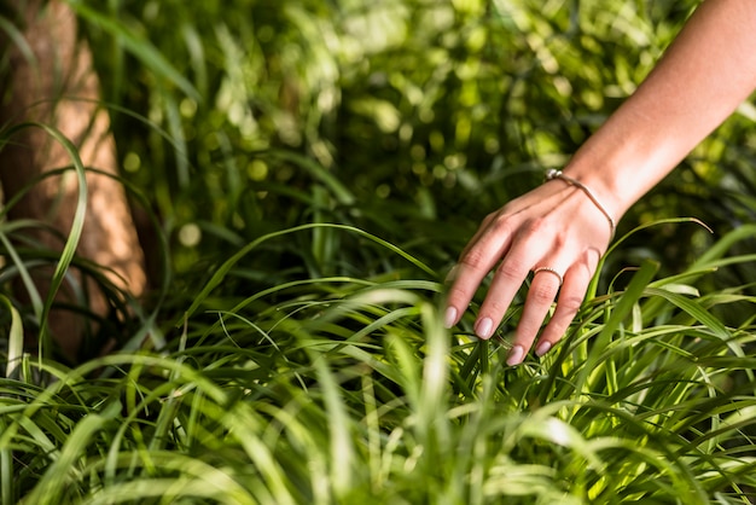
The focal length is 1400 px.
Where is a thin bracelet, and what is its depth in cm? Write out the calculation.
Pixel: (586, 191)
Opposite edges: (552, 168), (616, 226)
Span in pixels = √((616 - 552)² + (226 - 168)²) = 86 px
Real span ≈ 6.3 cm
Distance from the camera = focal length × real span / span in pixels = 1400 × 6.3 / 86 = 102.6 cm
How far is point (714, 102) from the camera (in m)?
0.982
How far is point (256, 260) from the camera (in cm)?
132.2
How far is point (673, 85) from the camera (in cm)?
98.1
